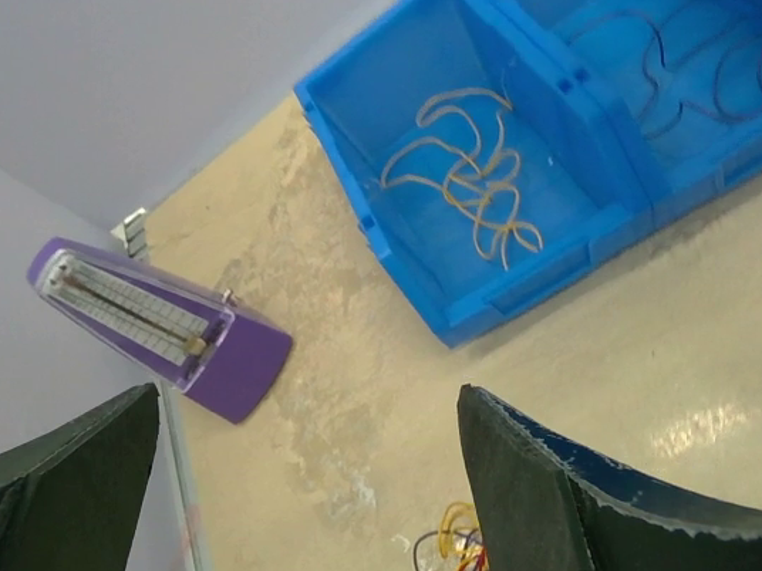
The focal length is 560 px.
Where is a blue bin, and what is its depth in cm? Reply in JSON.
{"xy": [444, 41], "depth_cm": 45.4}
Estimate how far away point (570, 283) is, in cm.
38.6
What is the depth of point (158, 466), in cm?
54.3
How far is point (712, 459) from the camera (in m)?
0.309
